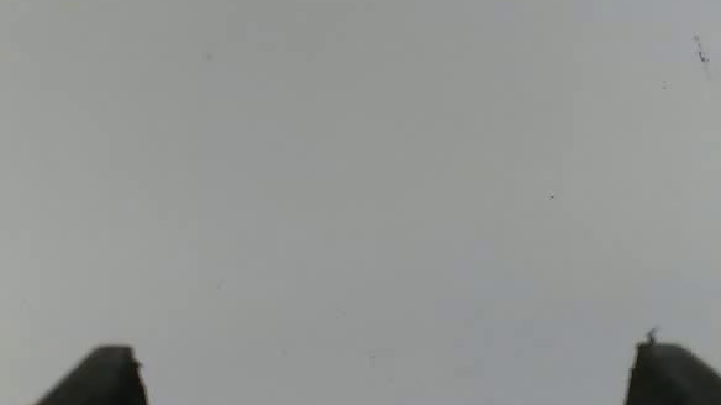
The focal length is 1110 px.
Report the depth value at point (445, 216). ~32.2 cm
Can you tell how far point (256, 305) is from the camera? ~31.1 cm
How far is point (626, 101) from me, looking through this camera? ~34.3 cm
